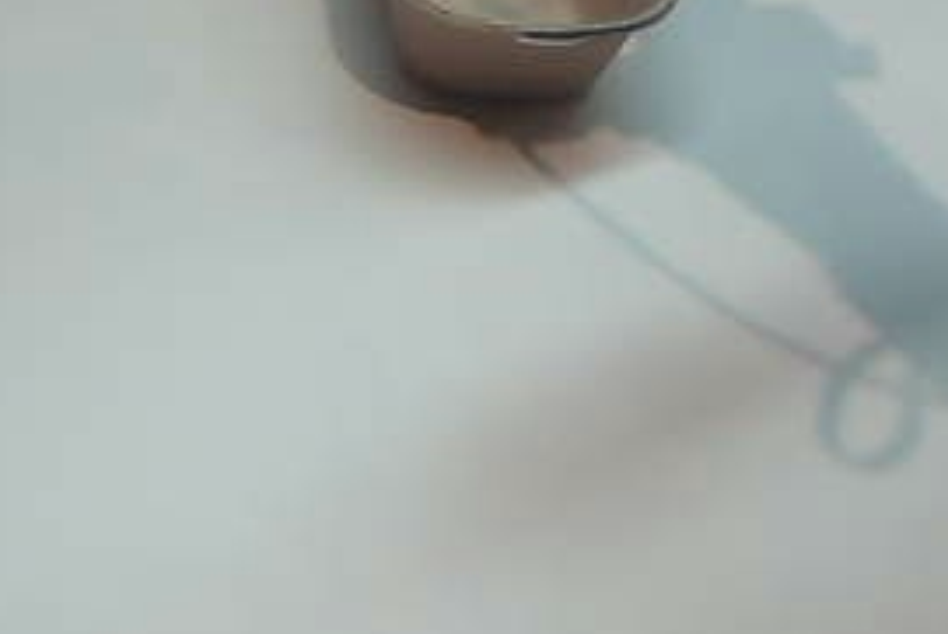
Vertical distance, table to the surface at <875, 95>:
0.000 m
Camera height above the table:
0.387 m
